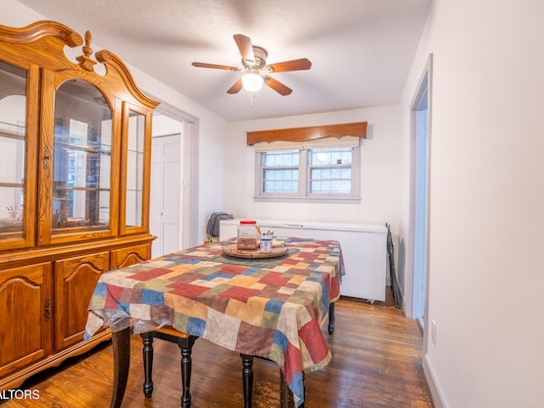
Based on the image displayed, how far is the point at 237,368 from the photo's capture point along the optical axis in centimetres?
188

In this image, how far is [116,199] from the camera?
215 centimetres

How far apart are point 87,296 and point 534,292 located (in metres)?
2.42

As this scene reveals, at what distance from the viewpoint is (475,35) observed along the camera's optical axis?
1.14 meters

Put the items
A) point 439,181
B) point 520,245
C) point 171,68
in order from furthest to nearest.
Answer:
point 171,68 → point 439,181 → point 520,245

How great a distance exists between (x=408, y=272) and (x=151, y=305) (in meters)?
2.43

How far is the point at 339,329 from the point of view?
98.4 inches

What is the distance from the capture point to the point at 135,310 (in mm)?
1181

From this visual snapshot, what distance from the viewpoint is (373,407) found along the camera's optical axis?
1.55 m

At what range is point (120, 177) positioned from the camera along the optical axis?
2.17m

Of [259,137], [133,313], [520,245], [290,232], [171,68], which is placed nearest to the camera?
[520,245]

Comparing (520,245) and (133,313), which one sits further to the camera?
(133,313)

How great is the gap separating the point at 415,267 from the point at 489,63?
2.03 metres

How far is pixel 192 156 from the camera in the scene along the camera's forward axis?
3.72 m

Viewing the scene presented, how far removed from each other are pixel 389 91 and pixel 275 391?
3.26 m

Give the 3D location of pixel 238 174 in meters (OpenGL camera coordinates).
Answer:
(-0.57, 0.50, -4.51)

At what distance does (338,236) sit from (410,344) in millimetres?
1346

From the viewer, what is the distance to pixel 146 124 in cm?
244

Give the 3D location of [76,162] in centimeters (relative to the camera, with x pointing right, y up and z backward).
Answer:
(-148, 32, -199)

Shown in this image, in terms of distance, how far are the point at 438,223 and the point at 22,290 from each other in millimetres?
2521

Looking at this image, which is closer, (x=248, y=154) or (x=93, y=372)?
(x=93, y=372)

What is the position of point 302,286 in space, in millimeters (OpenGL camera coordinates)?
(132, -365, -1185)
